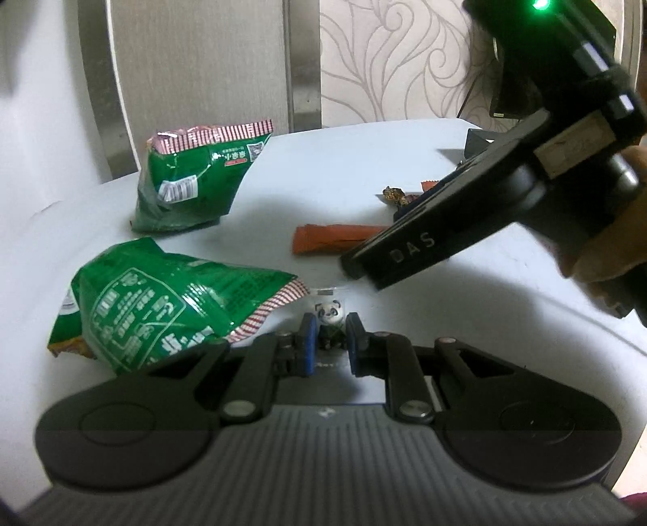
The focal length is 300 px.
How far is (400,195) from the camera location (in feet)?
0.86

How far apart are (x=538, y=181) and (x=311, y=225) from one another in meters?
0.18

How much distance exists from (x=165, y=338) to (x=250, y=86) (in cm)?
43.6

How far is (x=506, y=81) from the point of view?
0.55m

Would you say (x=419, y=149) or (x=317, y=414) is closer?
(x=317, y=414)

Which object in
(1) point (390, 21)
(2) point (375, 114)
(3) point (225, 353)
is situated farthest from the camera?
(2) point (375, 114)

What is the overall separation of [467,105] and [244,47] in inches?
22.47

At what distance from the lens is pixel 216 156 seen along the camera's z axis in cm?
19.4

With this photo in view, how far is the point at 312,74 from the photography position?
438mm

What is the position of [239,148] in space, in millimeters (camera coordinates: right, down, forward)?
(-65, -73, 207)

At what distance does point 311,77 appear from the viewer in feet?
1.44

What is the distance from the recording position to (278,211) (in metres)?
0.26

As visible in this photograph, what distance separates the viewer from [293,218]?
25.5 centimetres

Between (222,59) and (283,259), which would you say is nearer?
(283,259)

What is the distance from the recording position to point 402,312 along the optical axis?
179mm

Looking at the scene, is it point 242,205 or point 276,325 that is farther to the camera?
point 242,205

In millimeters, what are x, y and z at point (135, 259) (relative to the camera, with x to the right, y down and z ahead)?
(-96, 6, 128)

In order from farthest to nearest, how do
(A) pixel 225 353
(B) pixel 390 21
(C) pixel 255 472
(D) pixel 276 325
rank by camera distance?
(B) pixel 390 21, (D) pixel 276 325, (A) pixel 225 353, (C) pixel 255 472

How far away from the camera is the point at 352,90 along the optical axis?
1.775ft

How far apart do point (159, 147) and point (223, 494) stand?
19.3 cm

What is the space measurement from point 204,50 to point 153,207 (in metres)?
0.32

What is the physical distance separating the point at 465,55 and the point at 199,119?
0.62m

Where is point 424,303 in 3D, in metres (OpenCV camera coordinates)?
(0.063, 0.036, 0.184)
